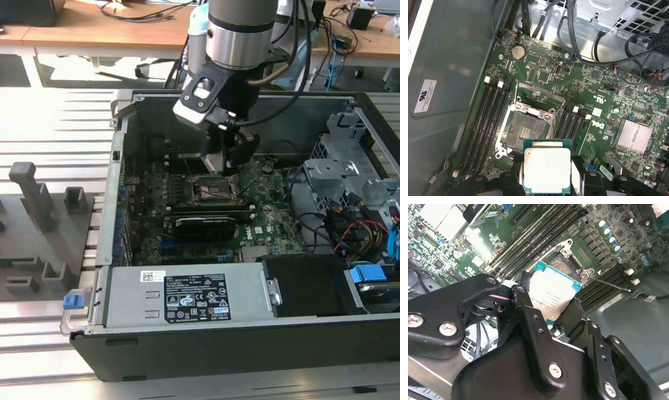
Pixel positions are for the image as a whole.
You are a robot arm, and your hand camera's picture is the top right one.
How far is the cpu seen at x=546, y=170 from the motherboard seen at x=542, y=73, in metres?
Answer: 0.150 metres
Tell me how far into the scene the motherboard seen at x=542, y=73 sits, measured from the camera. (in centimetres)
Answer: 25.1 centimetres
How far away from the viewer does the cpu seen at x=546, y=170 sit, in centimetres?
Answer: 14.4 centimetres
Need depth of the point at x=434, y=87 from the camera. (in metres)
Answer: 0.149 metres
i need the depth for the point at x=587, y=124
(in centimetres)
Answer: 22.5 centimetres
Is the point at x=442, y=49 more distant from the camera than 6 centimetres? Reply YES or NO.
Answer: YES
